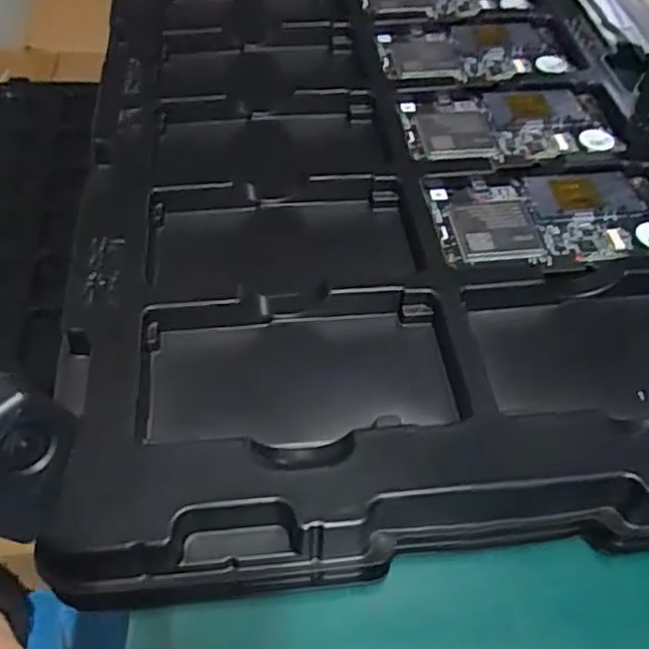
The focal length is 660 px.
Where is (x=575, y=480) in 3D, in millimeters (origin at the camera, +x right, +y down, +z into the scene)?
(94, 58, 243)

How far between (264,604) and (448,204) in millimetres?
223

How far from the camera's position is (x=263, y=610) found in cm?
23.9

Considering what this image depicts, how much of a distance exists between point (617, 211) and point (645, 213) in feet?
0.051

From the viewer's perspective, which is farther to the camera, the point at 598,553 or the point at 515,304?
the point at 515,304

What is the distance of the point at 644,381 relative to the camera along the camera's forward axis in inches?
11.55

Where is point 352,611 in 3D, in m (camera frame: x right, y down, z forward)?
(0.010, 0.107, 0.240)

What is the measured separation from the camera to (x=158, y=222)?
35.9cm

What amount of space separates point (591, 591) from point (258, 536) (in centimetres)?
13.1

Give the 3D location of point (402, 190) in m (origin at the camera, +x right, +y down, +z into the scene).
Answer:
(0.042, -0.071, 0.361)

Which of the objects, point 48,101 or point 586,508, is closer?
point 586,508

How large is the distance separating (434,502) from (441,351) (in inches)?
3.44

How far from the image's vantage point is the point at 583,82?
43.6cm

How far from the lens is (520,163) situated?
1.266 feet

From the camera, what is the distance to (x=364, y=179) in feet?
1.185

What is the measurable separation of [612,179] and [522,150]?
2.09 inches

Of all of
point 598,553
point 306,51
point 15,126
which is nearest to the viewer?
point 598,553

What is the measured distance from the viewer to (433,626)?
0.780 ft

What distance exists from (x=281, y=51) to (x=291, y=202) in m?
0.168

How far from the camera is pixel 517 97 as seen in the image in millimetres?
423

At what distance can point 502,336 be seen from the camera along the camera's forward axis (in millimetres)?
315

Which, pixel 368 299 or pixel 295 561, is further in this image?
pixel 368 299

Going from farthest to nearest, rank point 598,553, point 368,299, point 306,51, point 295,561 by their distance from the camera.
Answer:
point 306,51 → point 368,299 → point 598,553 → point 295,561
